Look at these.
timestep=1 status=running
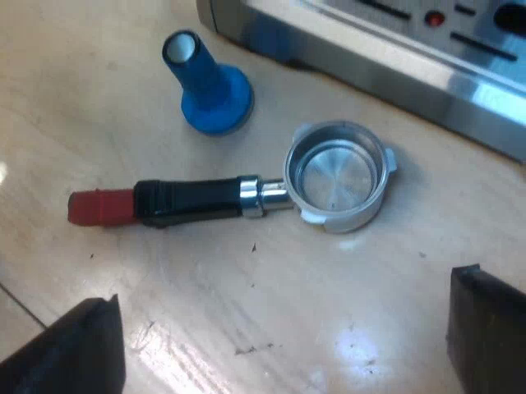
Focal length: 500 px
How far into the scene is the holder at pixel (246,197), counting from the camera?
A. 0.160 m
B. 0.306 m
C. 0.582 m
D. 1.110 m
B.
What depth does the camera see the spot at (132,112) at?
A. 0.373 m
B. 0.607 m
A.
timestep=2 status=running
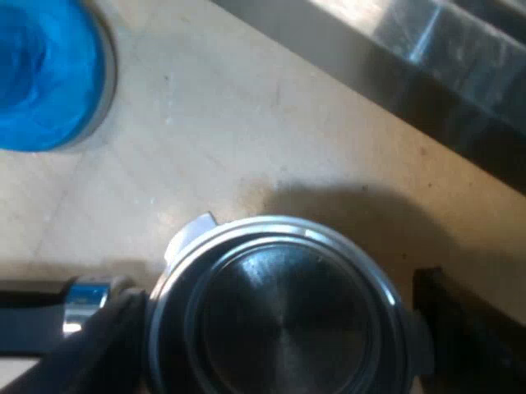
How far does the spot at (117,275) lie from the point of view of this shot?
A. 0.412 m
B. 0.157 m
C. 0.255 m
B.
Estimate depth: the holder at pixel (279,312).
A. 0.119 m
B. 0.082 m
A.
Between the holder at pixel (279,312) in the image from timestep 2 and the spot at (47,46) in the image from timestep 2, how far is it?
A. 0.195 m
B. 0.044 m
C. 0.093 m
C.
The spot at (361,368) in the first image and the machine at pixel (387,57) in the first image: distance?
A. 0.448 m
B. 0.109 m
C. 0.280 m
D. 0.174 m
D.
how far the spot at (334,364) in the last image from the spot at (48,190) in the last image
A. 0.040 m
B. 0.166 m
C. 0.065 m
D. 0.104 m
D.
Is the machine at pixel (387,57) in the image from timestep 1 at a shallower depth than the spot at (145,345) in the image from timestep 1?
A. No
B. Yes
B.
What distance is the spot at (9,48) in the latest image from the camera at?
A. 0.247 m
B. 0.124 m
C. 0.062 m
B.
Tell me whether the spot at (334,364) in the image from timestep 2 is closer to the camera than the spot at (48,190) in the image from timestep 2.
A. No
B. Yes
B.
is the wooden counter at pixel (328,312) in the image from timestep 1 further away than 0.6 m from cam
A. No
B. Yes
A.
